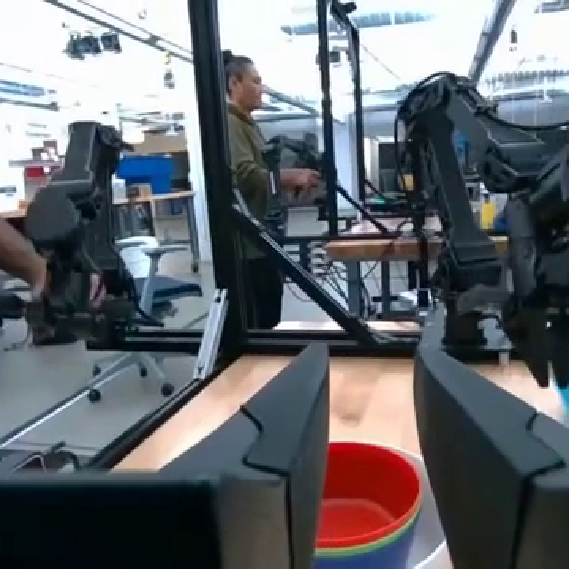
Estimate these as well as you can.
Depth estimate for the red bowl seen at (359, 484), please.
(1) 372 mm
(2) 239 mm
(1)
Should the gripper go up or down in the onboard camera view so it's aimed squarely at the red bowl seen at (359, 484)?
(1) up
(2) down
(2)
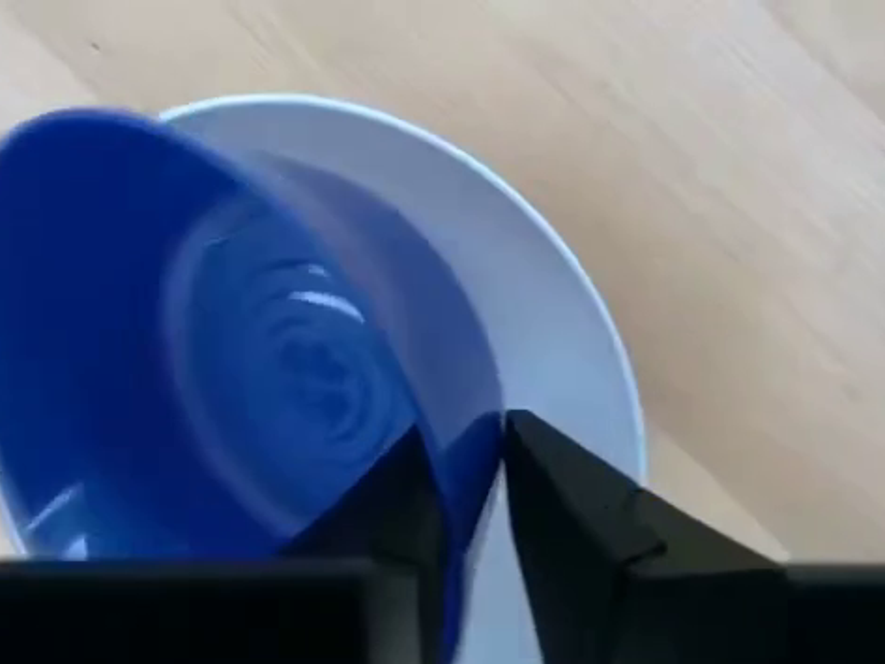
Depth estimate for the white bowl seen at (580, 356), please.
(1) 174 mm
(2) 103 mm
(1)
